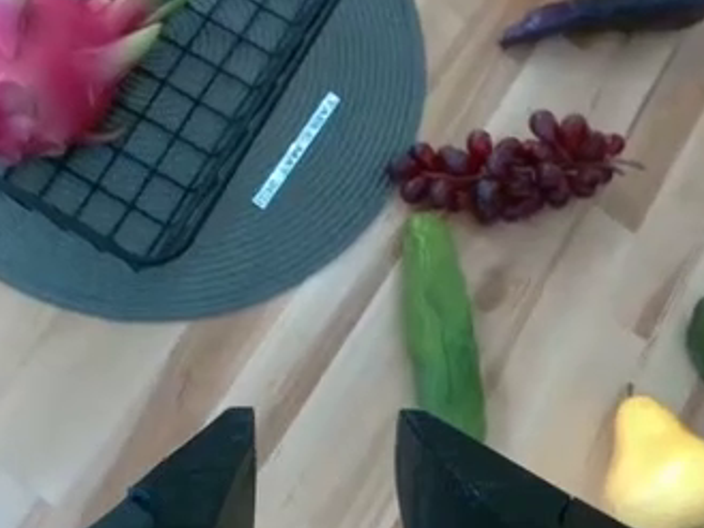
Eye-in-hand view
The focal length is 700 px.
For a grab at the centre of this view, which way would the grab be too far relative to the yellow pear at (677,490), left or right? left
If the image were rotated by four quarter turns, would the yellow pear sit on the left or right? right
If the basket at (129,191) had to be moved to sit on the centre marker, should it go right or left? right
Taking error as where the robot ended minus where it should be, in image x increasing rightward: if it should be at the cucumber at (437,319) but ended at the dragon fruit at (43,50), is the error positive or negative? negative
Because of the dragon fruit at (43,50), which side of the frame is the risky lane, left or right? left
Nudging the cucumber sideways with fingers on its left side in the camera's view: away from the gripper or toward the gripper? away from the gripper
